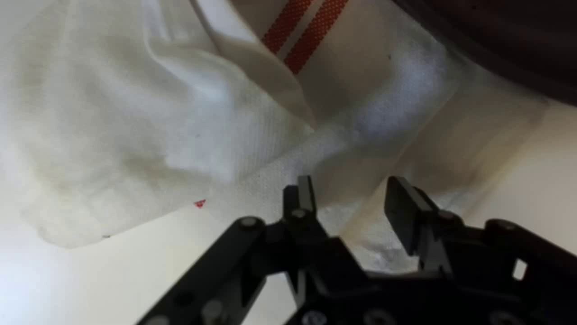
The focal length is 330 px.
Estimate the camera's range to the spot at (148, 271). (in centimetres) Close to 19.7 cm.
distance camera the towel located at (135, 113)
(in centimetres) Around 15.0 cm.
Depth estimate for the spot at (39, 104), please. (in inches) About 6.1 in.
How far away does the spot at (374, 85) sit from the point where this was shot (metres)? Close to 0.163 m.
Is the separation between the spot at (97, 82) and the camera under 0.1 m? No
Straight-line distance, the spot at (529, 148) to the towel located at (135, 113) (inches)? Around 7.6 in, point to point.
